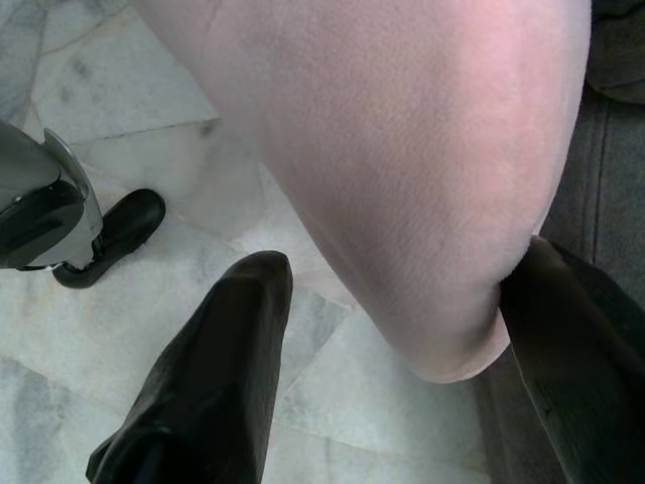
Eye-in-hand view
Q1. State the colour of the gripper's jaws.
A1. The gripper's jaws are black.

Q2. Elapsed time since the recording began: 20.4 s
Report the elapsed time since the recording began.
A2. The elapsed time since the recording began is 20.4 s.

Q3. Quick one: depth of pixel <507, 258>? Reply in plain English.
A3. Maybe 73 millimetres.

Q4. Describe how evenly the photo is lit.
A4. The lighting is uneven, with a bright floor and very dark areas on the gripper's jaws.

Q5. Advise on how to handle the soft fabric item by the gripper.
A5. Grip it gently but firmly by a fold or edge so the fabric isn't pulled or dropped.

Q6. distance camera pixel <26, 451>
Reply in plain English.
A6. 632 millimetres.

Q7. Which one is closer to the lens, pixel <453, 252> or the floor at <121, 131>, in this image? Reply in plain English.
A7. It looks like pixel <453, 252> is nearer.

